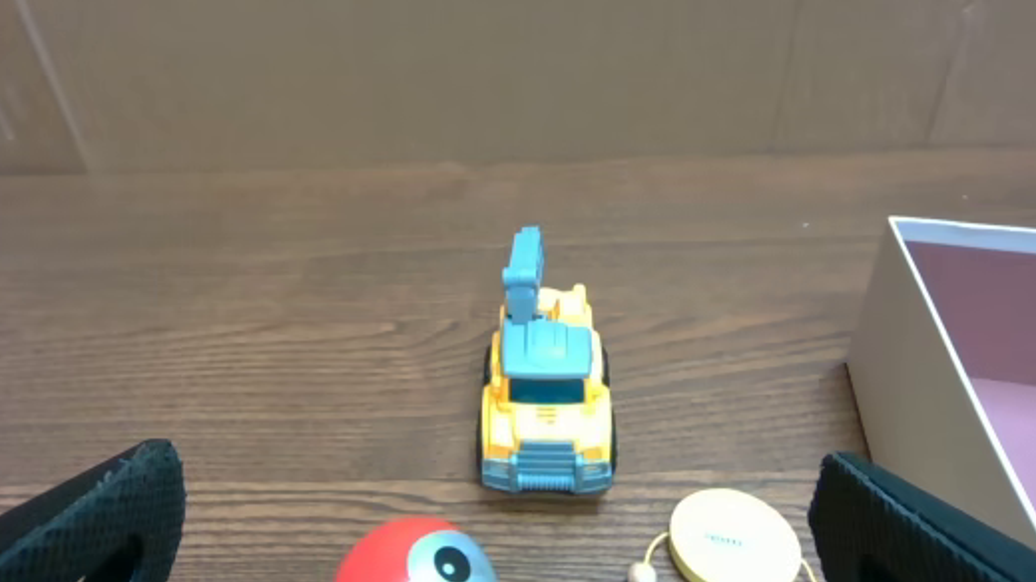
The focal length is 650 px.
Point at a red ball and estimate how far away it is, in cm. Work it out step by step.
Pixel: (421, 569)
Edge pixels: (343, 559), (489, 559)
Span in pixels = 489 − 343 = 146 px
Physical span ≈ 4.9 cm
Distance from the camera = focal length × physical span / span in pixels = 650 × 4.9 / 146 = 21.8 cm
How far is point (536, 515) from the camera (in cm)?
28.4
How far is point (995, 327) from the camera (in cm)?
32.1
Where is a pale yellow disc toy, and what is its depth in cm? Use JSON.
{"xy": [722, 539], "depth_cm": 26.0}
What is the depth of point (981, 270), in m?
0.308
